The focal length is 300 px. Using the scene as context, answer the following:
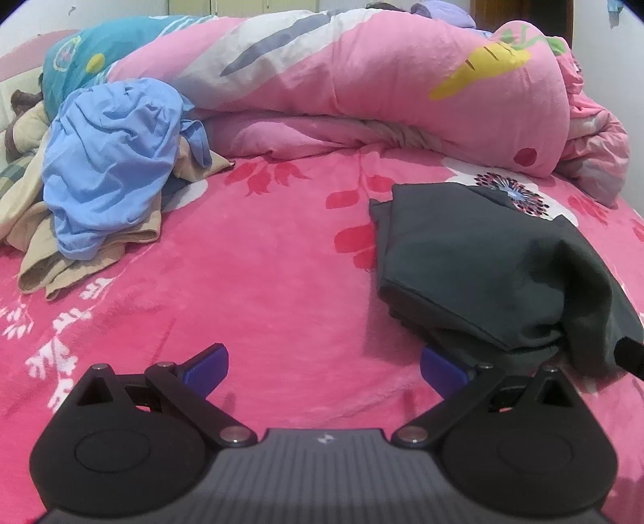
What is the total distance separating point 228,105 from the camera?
41.4 centimetres

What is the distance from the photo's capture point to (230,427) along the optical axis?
6.3 centimetres

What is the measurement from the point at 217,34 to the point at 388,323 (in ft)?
1.603

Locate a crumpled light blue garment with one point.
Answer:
[112, 161]

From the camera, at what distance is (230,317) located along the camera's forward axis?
22.9 cm

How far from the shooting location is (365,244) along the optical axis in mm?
299

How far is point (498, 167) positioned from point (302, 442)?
567mm

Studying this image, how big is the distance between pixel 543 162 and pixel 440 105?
232 millimetres

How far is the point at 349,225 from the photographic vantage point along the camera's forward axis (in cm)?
32.6

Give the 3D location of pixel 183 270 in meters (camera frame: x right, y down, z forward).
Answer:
(-0.135, -0.006, 0.265)

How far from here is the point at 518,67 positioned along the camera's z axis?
11.77 inches

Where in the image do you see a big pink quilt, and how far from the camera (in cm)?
(362, 88), 38.6 cm

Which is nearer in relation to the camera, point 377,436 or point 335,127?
point 377,436

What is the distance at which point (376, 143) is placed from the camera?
476mm

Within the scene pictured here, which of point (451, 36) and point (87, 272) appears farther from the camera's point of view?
point (451, 36)

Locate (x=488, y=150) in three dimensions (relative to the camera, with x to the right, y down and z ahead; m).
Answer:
(0.275, -0.213, 0.423)

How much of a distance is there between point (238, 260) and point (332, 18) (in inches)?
16.71

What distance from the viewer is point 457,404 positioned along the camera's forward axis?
71 millimetres

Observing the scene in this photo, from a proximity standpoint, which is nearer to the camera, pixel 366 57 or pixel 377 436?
pixel 377 436
